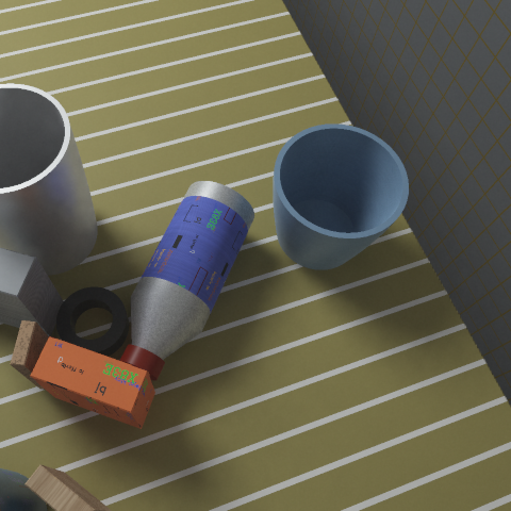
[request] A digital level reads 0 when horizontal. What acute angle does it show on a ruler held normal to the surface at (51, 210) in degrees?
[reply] 1 degree
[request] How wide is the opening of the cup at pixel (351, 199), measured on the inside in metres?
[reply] 0.089 m
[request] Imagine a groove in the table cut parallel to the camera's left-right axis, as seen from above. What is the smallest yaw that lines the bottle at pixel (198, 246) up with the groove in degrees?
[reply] 68 degrees
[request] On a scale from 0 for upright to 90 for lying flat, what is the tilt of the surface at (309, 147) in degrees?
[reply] 7 degrees
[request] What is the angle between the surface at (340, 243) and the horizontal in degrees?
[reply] 85 degrees
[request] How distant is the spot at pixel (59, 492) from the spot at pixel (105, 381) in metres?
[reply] 0.067 m
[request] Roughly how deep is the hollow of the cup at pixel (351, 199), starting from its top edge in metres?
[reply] 0.083 m
